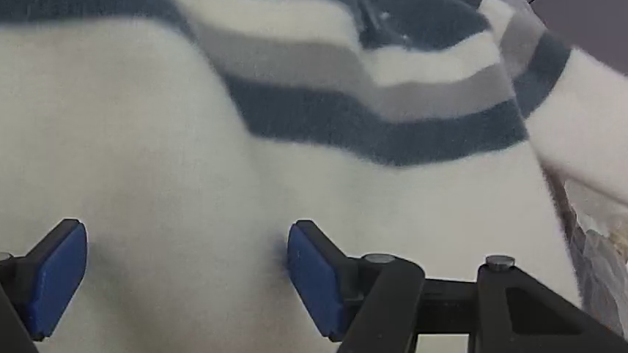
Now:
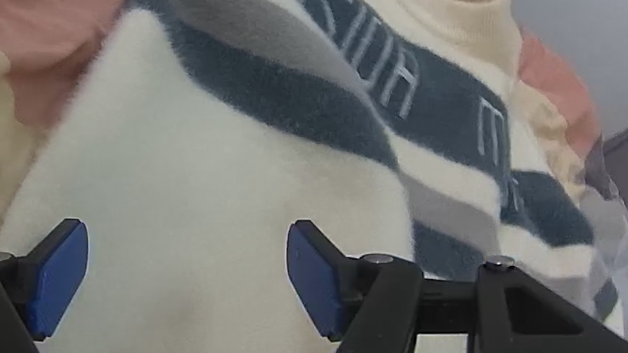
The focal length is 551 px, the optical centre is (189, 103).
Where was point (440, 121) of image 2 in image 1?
out of view
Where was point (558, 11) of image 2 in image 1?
out of view
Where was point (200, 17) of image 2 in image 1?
out of view
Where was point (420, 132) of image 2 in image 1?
out of view
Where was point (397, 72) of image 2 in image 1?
out of view
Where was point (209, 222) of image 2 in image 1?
out of view
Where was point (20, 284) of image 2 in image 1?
on the gripper
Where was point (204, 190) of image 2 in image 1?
out of view
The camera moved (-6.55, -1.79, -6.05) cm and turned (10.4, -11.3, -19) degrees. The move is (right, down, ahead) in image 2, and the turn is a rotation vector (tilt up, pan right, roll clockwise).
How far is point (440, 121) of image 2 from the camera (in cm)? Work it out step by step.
In image 1: out of view, so can't triangulate
Depth by eye ≈ 35.2 cm
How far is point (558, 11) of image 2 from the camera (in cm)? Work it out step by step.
In image 1: out of view, so can't triangulate
Depth by eye ≈ 153.2 cm
